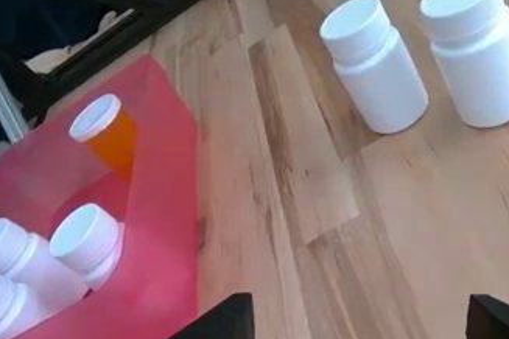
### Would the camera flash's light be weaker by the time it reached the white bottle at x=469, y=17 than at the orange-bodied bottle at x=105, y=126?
no

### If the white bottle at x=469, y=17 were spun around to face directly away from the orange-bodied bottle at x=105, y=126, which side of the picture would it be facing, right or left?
right

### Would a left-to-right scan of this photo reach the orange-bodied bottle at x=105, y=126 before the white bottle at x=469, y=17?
yes

